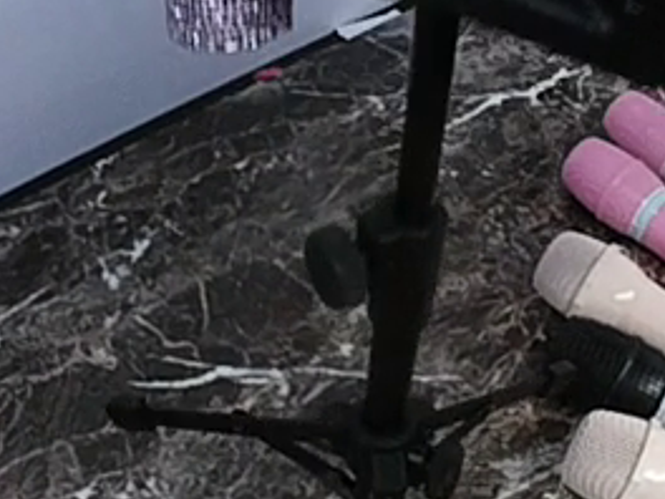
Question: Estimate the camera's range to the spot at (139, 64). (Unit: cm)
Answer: About 58.8 cm from the camera.

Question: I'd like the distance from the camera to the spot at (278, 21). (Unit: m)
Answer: It's 0.224 m away.

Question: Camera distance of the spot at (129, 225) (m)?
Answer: 0.522 m.

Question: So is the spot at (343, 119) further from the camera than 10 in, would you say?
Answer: yes

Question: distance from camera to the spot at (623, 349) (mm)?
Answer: 406 mm or so.

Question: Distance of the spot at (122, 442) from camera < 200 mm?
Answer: no

